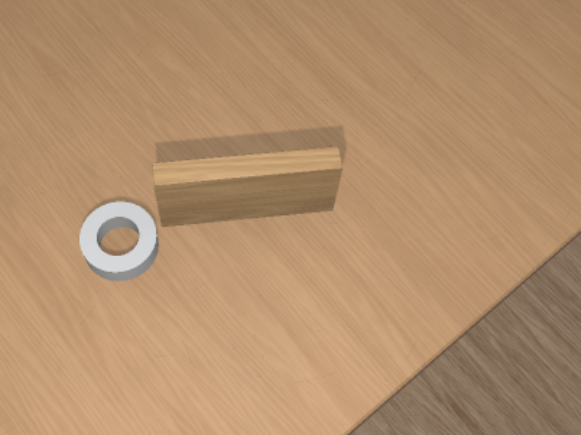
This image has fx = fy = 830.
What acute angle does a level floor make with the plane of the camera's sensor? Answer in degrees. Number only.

25

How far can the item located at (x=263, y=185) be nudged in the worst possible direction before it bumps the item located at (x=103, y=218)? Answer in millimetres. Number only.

6

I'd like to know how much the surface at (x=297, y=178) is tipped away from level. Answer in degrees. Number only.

89

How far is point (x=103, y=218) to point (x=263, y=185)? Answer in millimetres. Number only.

126

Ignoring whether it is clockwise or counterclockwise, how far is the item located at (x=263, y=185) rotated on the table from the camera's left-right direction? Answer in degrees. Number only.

8

